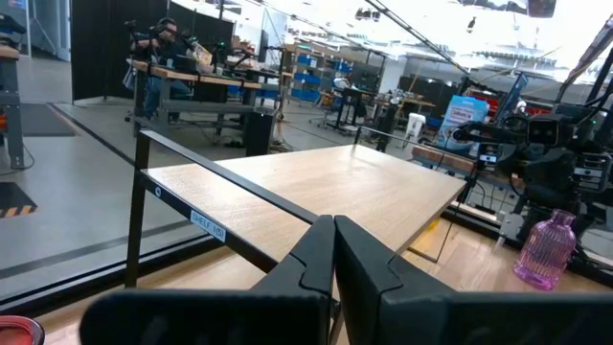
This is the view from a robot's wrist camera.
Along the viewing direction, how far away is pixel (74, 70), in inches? Looks like 156.4 in.
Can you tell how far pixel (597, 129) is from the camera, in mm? Depth: 531 mm.
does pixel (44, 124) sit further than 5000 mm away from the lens No.
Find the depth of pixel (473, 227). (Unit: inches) About 27.5 in from the camera.
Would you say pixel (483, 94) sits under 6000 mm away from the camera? Yes.
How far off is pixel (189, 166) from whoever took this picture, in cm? I'd say 27.9 cm.
